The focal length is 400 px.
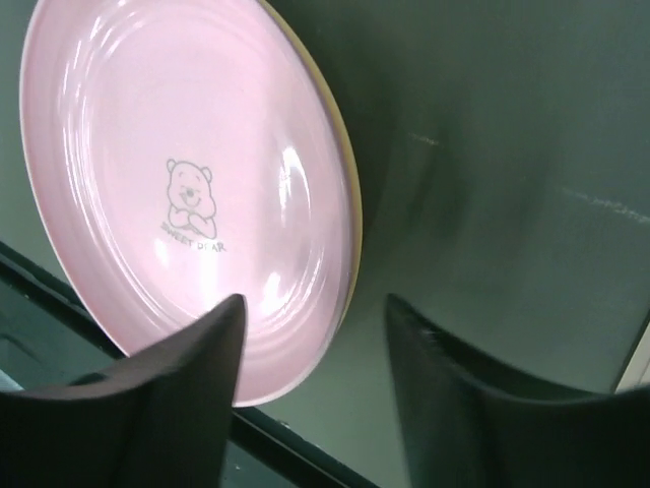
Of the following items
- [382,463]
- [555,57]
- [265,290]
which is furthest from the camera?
[382,463]

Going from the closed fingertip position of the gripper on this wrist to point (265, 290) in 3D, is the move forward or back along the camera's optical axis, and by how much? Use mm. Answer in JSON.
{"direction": "forward", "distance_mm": 39}

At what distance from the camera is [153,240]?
0.716ft

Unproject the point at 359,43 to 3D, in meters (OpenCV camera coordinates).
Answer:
(0.013, -0.076, 0.148)

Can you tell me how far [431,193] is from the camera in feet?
0.504

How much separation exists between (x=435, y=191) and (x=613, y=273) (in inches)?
2.61

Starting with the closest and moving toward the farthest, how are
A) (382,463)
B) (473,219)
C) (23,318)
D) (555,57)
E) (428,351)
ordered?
(428,351), (555,57), (473,219), (382,463), (23,318)

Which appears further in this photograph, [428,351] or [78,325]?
[78,325]

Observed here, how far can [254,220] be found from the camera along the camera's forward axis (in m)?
0.179

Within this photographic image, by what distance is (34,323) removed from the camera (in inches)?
13.38

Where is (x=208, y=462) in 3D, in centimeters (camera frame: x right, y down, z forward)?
(-2.9, 5.4, 9.9)

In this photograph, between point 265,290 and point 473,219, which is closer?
point 473,219

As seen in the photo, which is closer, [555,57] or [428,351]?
[428,351]

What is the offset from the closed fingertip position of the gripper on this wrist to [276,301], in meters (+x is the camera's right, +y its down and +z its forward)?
(-0.018, 0.005, 0.035)

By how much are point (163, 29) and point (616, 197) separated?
0.592 feet

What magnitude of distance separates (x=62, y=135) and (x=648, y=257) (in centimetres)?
26.4

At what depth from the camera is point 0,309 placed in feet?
1.183

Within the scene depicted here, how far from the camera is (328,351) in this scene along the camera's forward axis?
202mm

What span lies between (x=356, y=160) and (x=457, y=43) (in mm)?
55

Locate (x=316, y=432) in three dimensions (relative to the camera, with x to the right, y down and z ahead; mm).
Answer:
(-5, 106, 226)

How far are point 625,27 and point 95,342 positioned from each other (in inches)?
14.09

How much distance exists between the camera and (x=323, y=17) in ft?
0.495

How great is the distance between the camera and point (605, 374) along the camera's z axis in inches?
5.70

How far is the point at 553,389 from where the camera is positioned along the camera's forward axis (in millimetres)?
67

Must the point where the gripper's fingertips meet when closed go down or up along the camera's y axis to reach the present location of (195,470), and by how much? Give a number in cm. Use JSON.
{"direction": "down", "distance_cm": 3.0}

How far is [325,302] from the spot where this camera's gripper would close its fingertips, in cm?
1.2

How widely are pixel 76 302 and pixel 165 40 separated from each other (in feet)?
0.752
